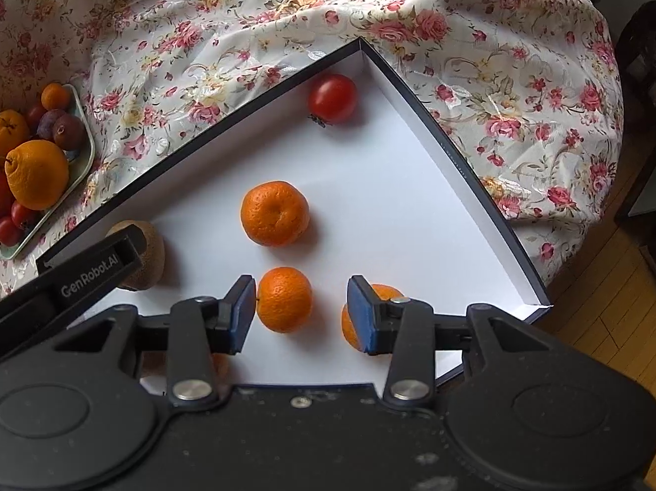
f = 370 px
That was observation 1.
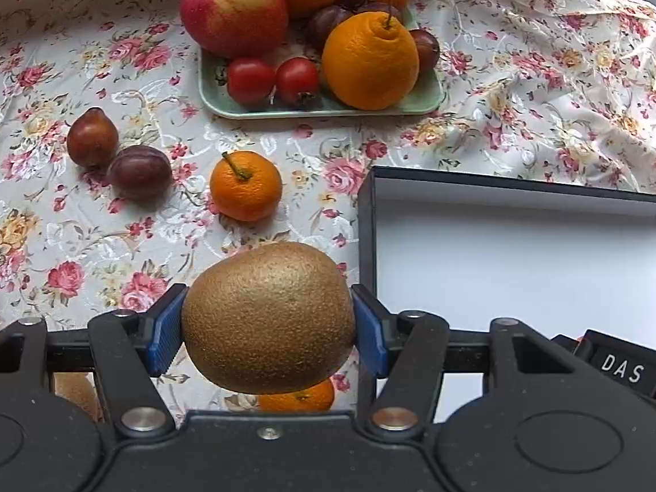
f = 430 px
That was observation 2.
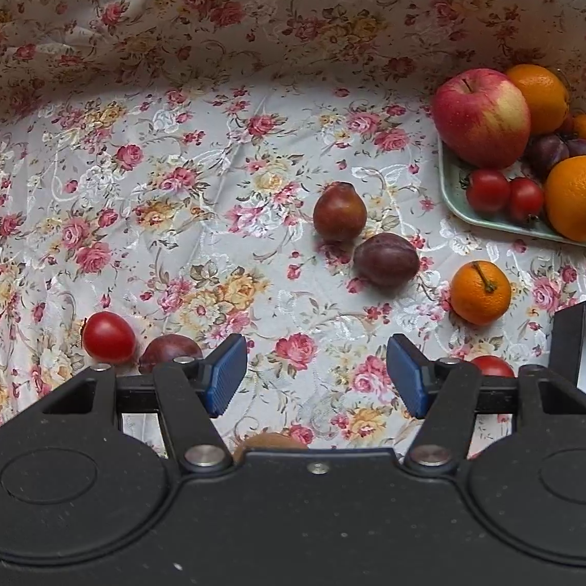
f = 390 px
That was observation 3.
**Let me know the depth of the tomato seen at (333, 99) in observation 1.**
Roughly 9.6 in.

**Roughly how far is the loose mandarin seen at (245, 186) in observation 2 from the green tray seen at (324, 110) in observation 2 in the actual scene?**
They're about 3.5 in apart.

